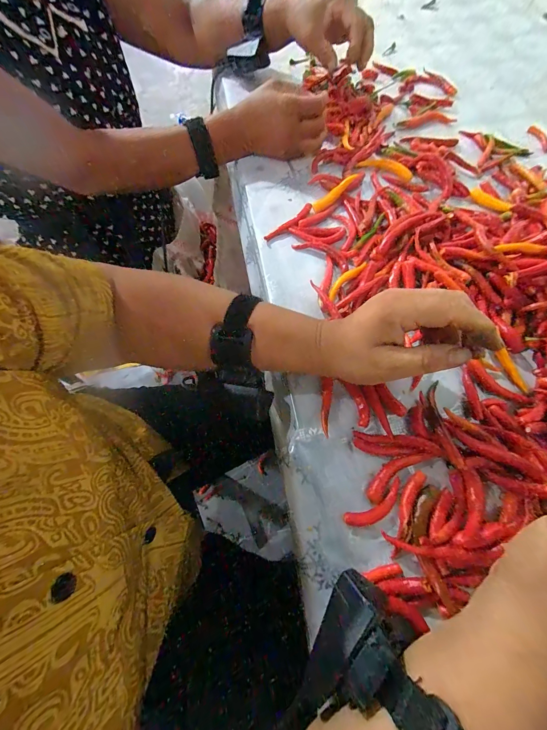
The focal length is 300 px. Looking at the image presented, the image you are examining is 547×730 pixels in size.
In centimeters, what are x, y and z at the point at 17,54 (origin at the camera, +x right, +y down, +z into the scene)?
(-29.2, -35.4, 34.2)

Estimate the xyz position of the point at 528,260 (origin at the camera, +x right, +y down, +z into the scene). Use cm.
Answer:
(25.2, -10.3, 29.6)

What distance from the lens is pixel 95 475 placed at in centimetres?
20.4

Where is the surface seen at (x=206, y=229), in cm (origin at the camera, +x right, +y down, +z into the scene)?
(-15.8, -32.2, 71.1)

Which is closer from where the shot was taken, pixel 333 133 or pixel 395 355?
pixel 395 355

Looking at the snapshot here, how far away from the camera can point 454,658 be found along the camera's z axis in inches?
6.48

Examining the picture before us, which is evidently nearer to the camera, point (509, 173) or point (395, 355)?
point (395, 355)

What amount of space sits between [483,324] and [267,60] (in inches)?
20.89

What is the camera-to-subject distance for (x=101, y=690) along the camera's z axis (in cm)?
16.5

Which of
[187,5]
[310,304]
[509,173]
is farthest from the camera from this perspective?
[187,5]

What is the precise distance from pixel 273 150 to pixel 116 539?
0.47 meters

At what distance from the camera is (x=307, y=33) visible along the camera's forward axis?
40.4 cm

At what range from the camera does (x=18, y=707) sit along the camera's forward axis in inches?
5.40

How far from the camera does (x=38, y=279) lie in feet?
0.68

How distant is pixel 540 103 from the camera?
1.615ft

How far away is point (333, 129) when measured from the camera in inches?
16.71

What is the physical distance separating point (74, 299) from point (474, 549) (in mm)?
351

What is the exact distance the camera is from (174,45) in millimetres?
507

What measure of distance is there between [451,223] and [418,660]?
40.2cm

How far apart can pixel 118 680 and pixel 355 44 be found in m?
0.68

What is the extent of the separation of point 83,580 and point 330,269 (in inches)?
13.16

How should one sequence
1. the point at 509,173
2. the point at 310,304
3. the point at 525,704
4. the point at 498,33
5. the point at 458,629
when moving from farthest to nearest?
the point at 498,33 → the point at 509,173 → the point at 310,304 → the point at 458,629 → the point at 525,704

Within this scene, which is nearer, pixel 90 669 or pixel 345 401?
pixel 90 669
